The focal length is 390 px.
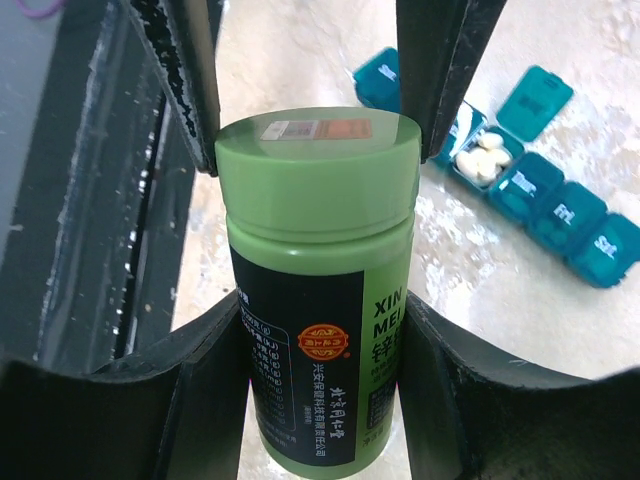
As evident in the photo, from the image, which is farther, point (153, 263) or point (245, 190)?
point (153, 263)

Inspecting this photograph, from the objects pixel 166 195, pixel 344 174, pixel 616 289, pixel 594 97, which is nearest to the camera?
pixel 344 174

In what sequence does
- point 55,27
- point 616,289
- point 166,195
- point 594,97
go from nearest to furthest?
point 616,289 → point 594,97 → point 166,195 → point 55,27

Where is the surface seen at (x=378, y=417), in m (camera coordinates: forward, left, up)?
(0.117, -0.015, -0.051)

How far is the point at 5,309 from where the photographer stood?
302 millimetres

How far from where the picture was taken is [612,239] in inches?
8.66

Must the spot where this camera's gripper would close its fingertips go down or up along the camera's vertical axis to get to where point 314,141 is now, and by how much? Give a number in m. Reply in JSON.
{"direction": "up", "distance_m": 0.041}

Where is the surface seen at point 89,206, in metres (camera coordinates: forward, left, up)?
(0.307, 0.188, 0.031)

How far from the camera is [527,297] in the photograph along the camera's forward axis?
245mm

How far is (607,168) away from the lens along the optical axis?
0.817ft

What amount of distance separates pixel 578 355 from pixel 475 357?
7.88 inches

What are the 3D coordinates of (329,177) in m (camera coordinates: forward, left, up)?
(0.080, 0.000, 0.014)

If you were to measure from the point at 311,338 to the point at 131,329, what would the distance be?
0.244 m

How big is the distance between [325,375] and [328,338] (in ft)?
0.040

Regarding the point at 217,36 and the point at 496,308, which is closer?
the point at 496,308

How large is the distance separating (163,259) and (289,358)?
0.228 m

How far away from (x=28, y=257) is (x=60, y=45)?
18.5 cm

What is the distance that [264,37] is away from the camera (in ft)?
1.021

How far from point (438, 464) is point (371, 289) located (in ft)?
0.135

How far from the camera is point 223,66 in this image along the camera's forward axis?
31.4 centimetres

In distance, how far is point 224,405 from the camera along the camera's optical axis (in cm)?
9.9

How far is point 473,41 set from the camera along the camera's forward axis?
0.255ft

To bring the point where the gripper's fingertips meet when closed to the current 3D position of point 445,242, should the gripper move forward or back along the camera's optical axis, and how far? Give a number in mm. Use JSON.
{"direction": "forward", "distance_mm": 110}

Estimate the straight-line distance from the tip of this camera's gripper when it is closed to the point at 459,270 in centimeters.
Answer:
13.7

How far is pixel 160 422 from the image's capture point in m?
0.062

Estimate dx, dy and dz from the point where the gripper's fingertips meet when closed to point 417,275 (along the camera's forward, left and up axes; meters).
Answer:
(0.110, -0.060, -0.001)

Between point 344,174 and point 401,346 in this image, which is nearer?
point 344,174
